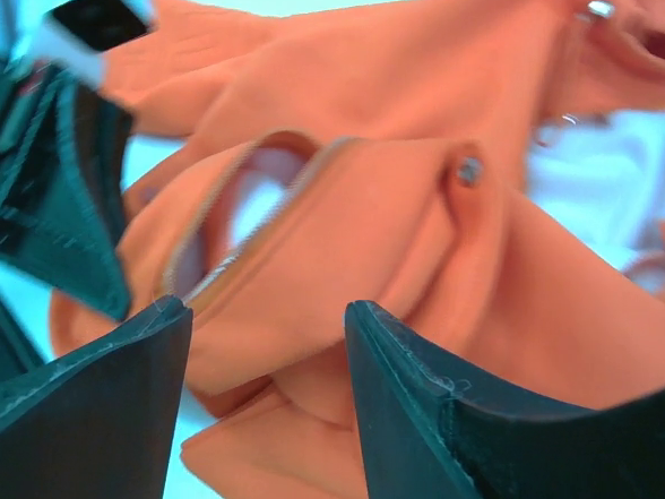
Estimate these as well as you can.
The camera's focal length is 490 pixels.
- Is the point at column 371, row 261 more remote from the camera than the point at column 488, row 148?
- no
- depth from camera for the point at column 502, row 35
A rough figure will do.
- Estimated at 14 inches.
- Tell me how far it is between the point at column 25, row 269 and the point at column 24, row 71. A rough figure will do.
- Looks like 4 inches.
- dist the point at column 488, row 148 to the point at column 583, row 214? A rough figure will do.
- It comes to 3 inches.
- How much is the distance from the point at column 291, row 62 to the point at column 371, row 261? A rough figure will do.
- roughly 8 inches
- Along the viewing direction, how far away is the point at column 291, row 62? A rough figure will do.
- Maybe 14 inches.
